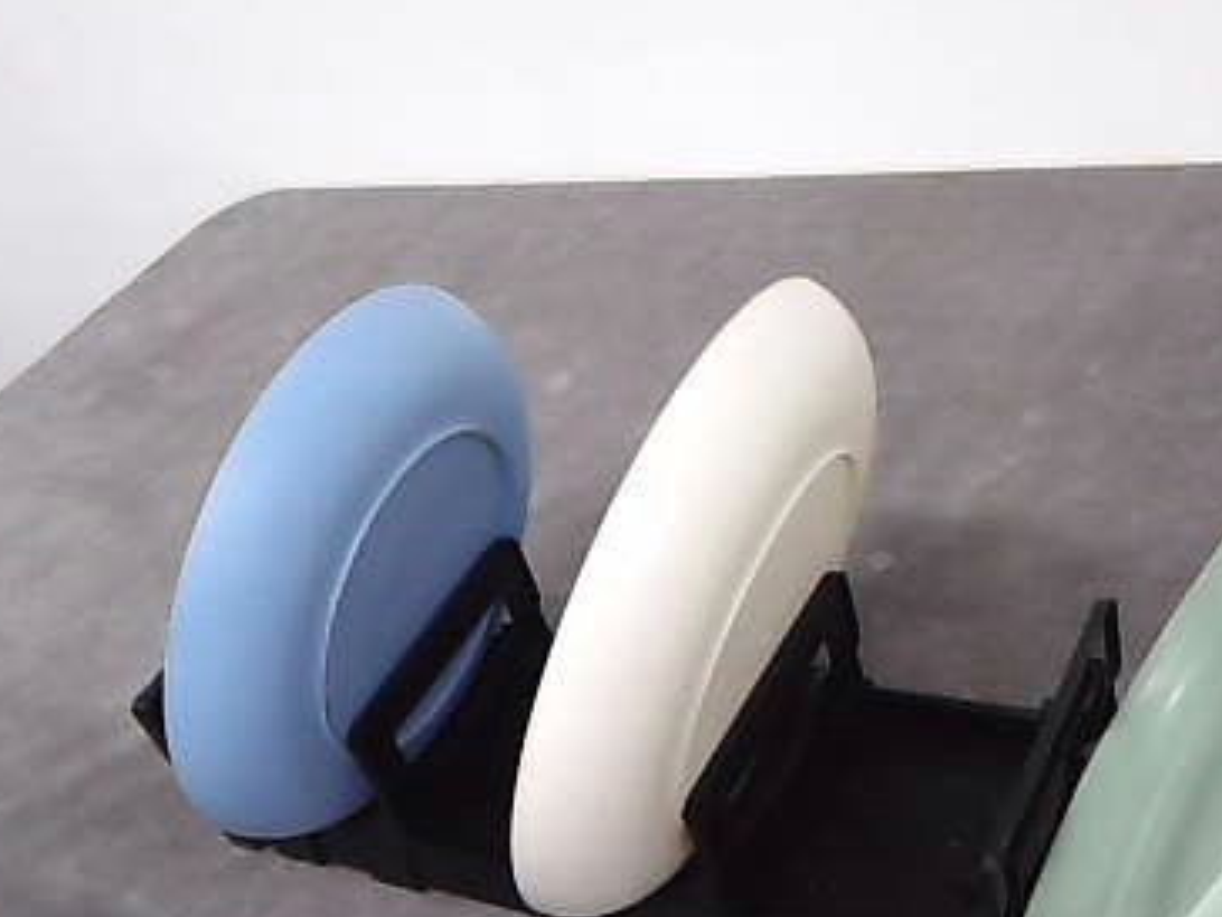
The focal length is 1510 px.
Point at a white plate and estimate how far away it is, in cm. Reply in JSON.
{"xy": [733, 515], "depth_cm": 37.0}
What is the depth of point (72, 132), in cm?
113.4
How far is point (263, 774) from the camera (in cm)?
48.0
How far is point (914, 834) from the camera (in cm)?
48.6
